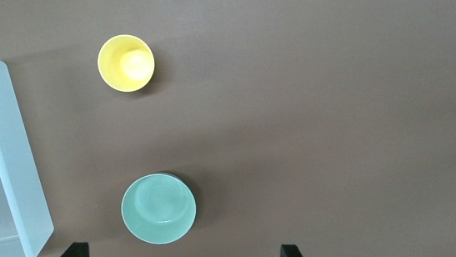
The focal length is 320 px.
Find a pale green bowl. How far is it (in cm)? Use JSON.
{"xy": [158, 209], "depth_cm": 55.6}
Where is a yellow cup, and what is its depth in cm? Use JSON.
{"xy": [125, 61], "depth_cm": 50.6}
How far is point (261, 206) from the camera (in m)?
0.563
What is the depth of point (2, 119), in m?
0.460
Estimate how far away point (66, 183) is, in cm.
54.4
